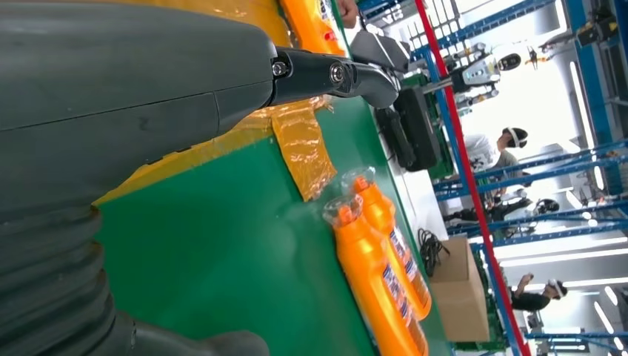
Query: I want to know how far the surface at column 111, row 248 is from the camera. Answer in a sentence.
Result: The estimated depth of the surface at column 111, row 248 from the camera is 208 mm.
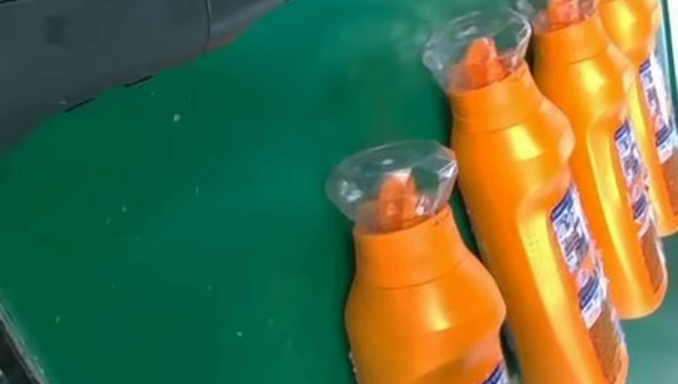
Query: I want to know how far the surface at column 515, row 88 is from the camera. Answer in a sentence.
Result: The estimated depth of the surface at column 515, row 88 from the camera is 355 mm.
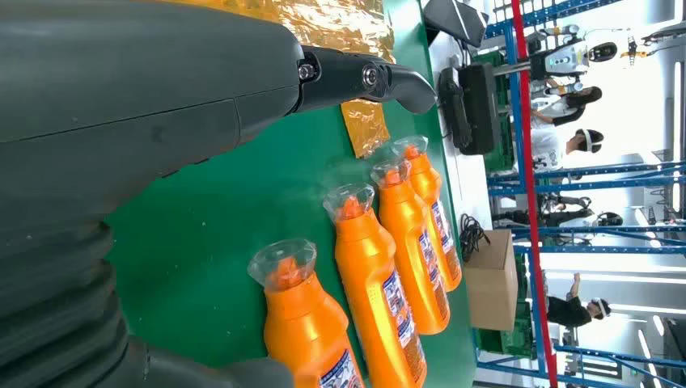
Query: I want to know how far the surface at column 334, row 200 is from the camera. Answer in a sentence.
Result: The estimated depth of the surface at column 334, row 200 from the camera is 416 mm.
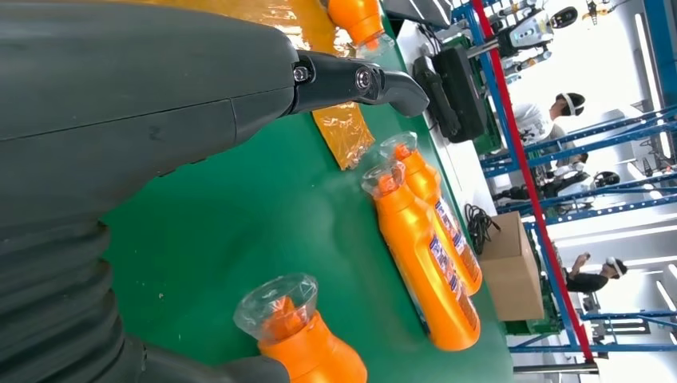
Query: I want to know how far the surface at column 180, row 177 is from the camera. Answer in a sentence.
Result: The estimated depth of the surface at column 180, row 177 from the camera is 240 mm.
